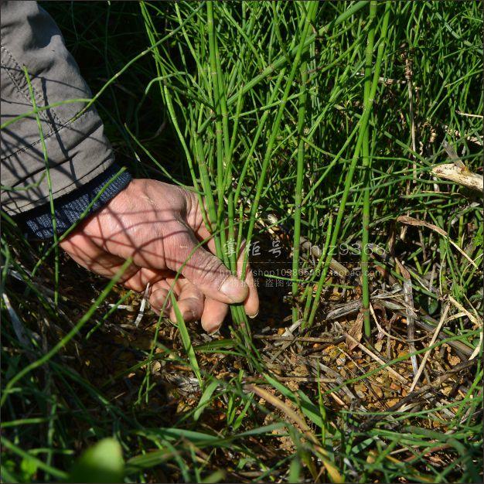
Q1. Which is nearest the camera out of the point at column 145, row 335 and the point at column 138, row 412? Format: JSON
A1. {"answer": "point at column 138, row 412"}

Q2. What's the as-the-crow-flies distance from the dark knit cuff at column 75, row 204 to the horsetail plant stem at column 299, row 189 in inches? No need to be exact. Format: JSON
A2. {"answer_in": 6}

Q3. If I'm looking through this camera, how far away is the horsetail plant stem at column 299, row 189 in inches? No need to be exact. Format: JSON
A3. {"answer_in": 22}

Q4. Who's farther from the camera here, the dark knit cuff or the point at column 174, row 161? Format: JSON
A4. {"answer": "point at column 174, row 161"}

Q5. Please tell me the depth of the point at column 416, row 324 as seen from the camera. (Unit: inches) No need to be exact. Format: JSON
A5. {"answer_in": 24}

